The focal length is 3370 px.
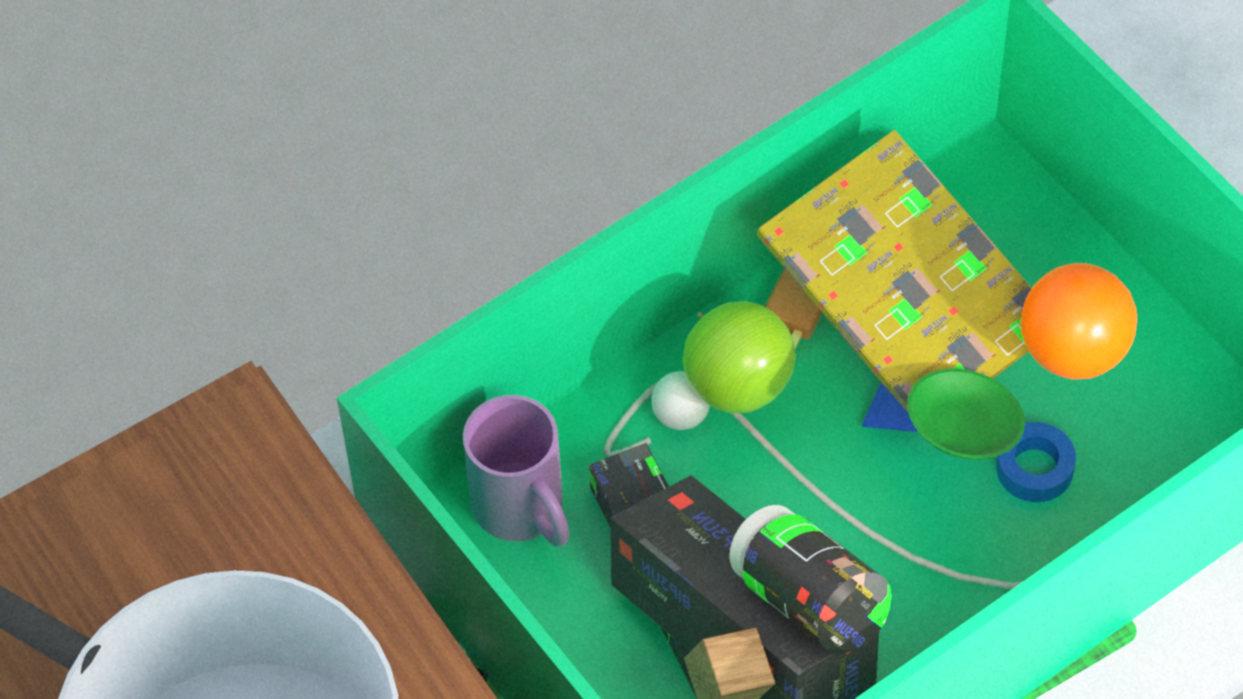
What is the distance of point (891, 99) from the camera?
2.479m

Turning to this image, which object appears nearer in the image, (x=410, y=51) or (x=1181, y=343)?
(x=1181, y=343)

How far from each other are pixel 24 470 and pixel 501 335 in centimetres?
123.7

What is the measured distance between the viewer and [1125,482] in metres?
2.440

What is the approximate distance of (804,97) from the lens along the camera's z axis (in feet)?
12.135

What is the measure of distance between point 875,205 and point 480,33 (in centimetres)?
140.6

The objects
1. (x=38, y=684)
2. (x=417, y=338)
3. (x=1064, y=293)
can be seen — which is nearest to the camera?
(x=38, y=684)

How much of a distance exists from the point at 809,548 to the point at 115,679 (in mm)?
479

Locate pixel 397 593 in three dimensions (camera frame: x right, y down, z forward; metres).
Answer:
(-0.140, 0.153, 2.114)

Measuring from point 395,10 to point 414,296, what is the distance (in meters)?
0.383

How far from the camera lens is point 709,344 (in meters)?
2.394

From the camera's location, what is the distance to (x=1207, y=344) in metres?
2.501

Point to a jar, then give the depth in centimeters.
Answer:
(810, 579), 220.8 centimeters

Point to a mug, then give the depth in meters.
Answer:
[515,470], 2.453 meters

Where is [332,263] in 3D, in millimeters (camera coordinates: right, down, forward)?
(-308, -92, 3598)

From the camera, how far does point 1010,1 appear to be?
2485 mm

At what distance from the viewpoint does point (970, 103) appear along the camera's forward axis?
8.415 feet

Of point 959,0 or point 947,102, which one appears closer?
point 947,102

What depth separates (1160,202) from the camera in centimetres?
245.7
